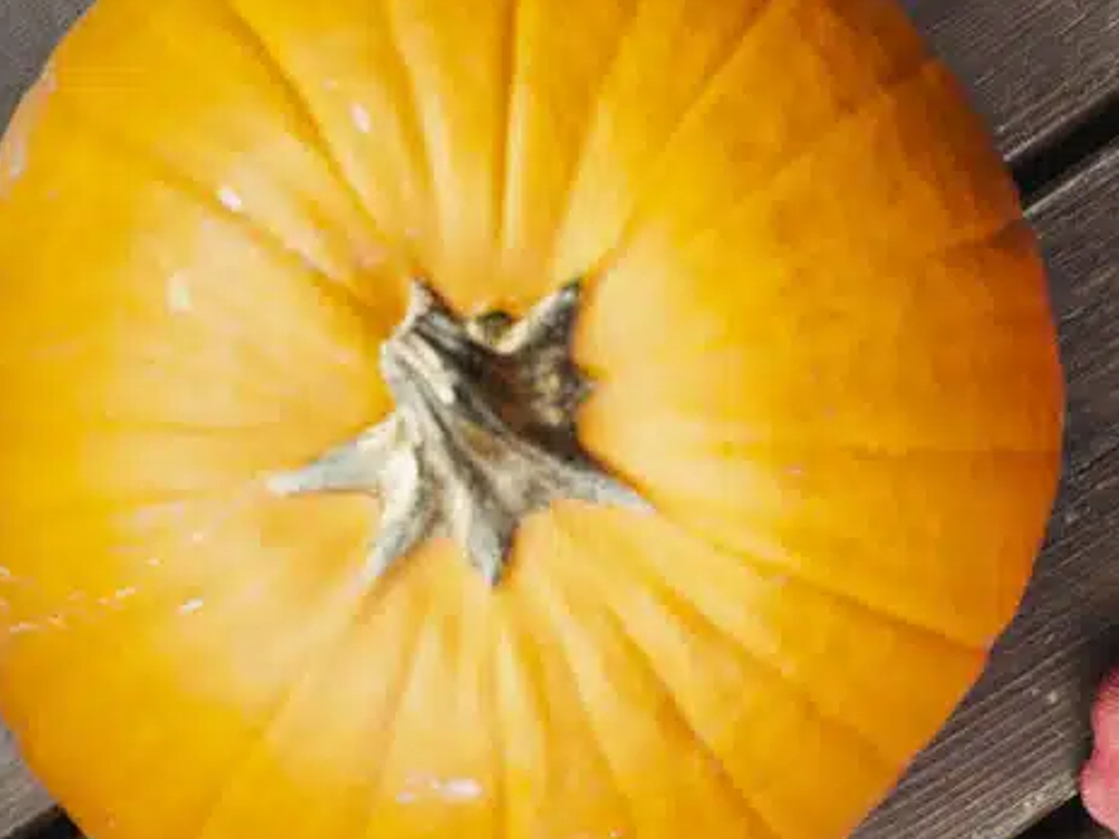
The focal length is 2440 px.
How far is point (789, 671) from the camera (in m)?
0.55
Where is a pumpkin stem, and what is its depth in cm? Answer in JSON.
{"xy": [471, 435], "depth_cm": 48.1}
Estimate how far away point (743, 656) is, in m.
0.54
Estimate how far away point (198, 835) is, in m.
0.56
